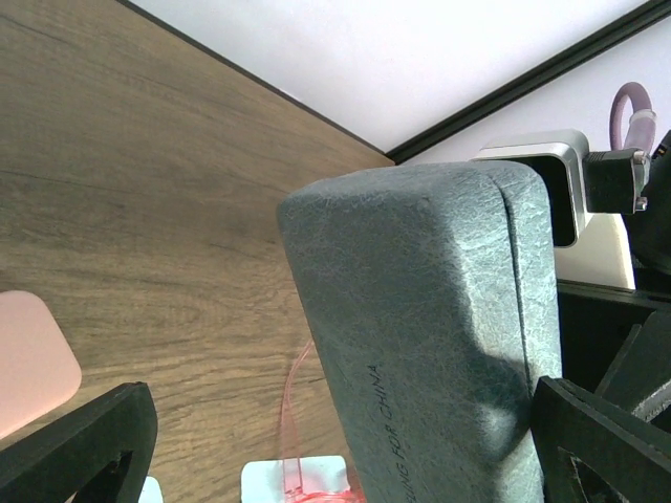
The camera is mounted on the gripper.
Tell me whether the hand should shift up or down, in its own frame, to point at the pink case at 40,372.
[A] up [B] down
[B]
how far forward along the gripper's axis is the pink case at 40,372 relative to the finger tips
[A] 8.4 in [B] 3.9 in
[B]
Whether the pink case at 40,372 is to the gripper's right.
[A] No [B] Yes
[A]
